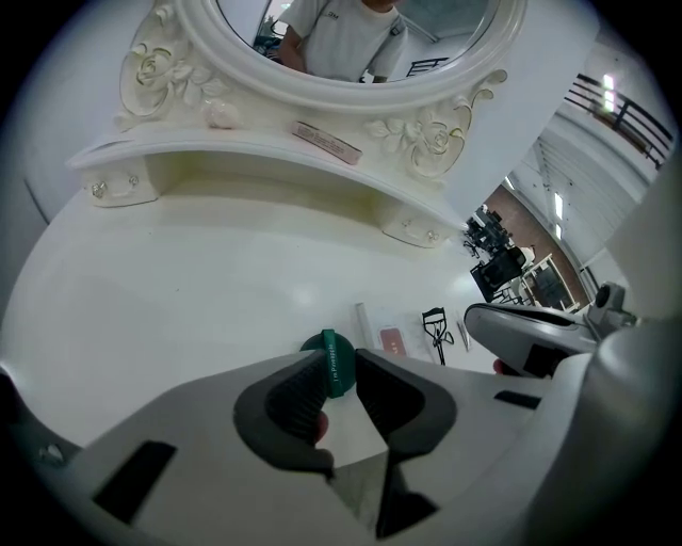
- the eyelash curler depth (from camera) (millimeters): 193
- point (463, 310) z distance from camera (millimeters): 260
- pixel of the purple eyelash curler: Can't see any purple eyelash curler
